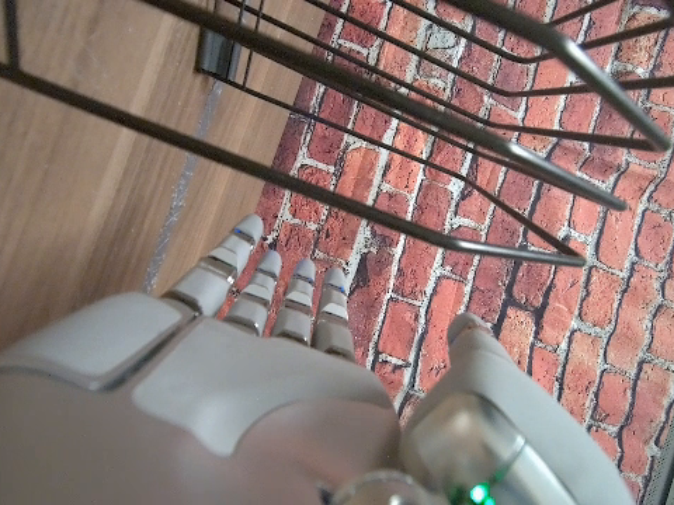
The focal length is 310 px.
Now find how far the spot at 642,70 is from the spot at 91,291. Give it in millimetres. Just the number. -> 855
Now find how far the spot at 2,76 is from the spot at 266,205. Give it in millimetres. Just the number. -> 441
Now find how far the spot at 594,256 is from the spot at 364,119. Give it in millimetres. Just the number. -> 468
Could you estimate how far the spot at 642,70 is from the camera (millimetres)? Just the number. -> 574
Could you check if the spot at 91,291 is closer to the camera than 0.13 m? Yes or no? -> No.
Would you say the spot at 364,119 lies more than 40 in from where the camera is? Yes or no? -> No.
